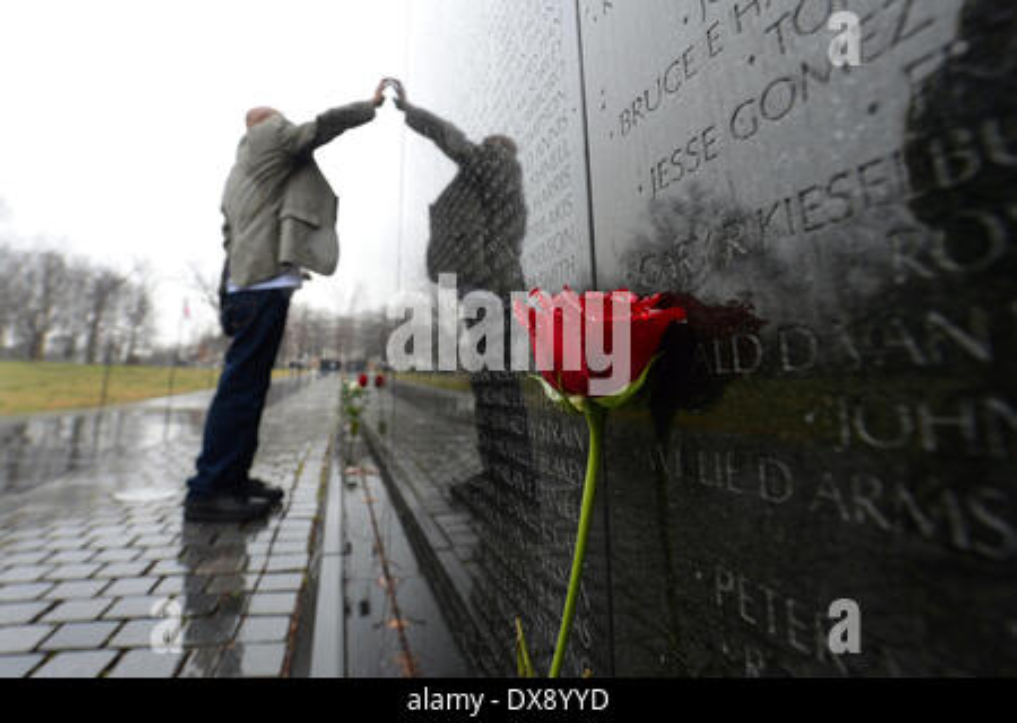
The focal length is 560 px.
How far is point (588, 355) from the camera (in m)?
0.685
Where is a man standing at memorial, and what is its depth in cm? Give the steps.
Pixel: (261, 292)
Edge pixels: (215, 518), (301, 125)
Size in the image = sqrt((301 - 215)^2 + (518 - 125)^2) = 402 px
Real size: about 164.4 cm
Depth = focal length * real size / size in the image = 560 * 164.4 / 402 = 229.0 cm
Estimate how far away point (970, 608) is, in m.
0.558
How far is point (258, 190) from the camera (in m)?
2.275
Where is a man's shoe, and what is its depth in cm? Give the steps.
Pixel: (224, 509)
Edge pixels: (184, 509), (270, 507)
Size in the image = sqrt((270 - 184)^2 + (509 - 507)^2) = 86 px
Real size: about 35.8 cm
Depth = focal length * real size / size in the image = 560 * 35.8 / 86 = 233.1 cm
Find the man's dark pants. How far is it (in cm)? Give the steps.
Pixel: (240, 389)
Edge pixels: (215, 493), (265, 292)
Size in the image = sqrt((265 - 215)^2 + (493 - 292)^2) = 207 px
Real size: about 84.3 cm
Depth = focal length * real size / size in the image = 560 * 84.3 / 207 = 228.1 cm
